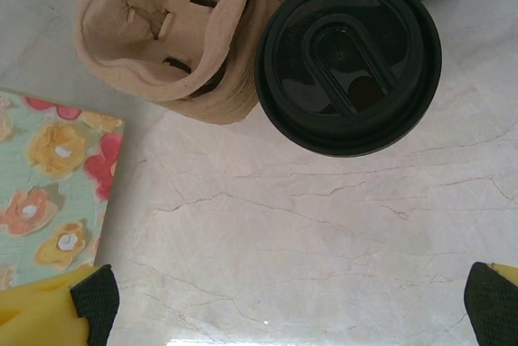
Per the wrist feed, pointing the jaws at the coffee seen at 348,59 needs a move up.
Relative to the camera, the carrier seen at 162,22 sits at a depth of 247 millimeters.
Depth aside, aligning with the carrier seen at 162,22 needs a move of 88 millimeters left and 43 millimeters up.
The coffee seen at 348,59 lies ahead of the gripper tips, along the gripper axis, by 93 millimeters.
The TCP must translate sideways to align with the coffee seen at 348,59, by 27 millimeters right.
